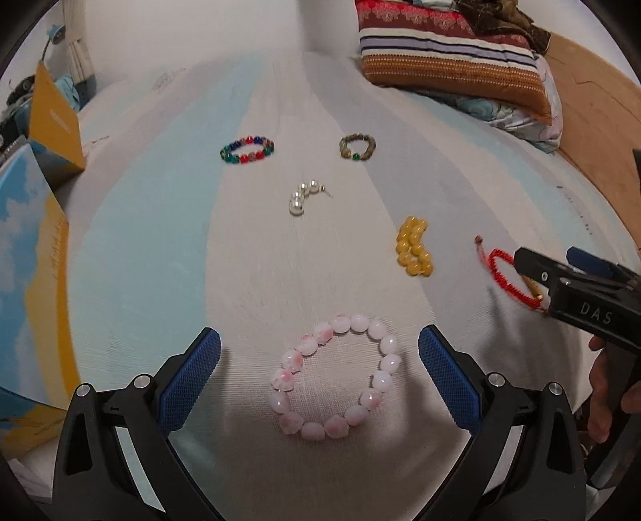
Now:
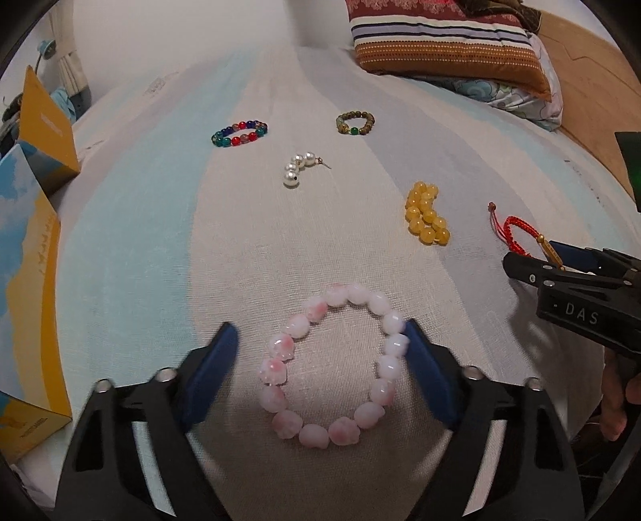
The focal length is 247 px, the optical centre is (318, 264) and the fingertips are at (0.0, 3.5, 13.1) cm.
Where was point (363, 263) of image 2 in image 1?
[357, 291]
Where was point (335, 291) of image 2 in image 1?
[341, 320]
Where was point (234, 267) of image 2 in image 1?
[248, 288]
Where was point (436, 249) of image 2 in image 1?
[420, 280]
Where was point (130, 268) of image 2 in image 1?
[147, 280]
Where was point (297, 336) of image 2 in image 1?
[306, 354]
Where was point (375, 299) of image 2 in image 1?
[374, 327]
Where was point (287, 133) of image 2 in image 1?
[293, 154]
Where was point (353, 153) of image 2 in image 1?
[353, 180]
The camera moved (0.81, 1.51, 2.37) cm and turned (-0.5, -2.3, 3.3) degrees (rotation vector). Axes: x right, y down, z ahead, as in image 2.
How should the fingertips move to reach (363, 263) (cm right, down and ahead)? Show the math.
Same point in image 1: (357, 291)
Lens distortion: small
With the camera's turn undone = (357, 291) rotated by (0.5, 2.3, -3.3) degrees = (369, 286)
Shift in y = 286 - 263 = 23 px
Pixels from centre = 286 - 264 = 22 px
Depth = (focal length * move down - pixels from centre * move ahead) / shift = (247 * 1.51 - 22 * 2.37) / 23 = (372.97 - 52.14) / 23 = 320.83 / 23 = 13.9 cm
Right of the camera = (x - centre x) * depth / focal length = (363 - 318) * 13.9 / 247 = 2.5 cm
Down from the camera = (y - centre y) * depth / focal length = (263 - 264) * 13.9 / 247 = -0.1 cm
Offset = (right, down, depth) - fingertips = (2.5, -0.1, 13.9) - (0.0, 3.5, 13.1) = (2.5, -3.6, 0.8) cm
Would closing now pinch that exact spot? no
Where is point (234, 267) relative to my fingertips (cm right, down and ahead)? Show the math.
Same point in image 1: (248, 288)
Lens distortion: small
With the camera's turn undone = (248, 288) rotated by (0.5, 2.3, -3.3) degrees = (260, 289)
Shift in x = 260 - 234 = 26 px
Pixels from centre = 260 - 318 = -58 px
Depth = (focal length * move right - pixels from centre * move ahead) / shift = (247 * 0.81 - (-58) * 2.37) / 26 = (200.07 - (-137.46)) / 26 = 337.53 / 26 = 13.0 cm
Right of the camera ~ -4.6 cm
Down from the camera ~ 0.2 cm
Offset = (right, down, depth) - fingertips = (-4.6, 0.2, 13.0) - (0.0, 3.5, 13.1) = (-4.6, -3.3, -0.1) cm
Would closing now pinch that exact spot? no
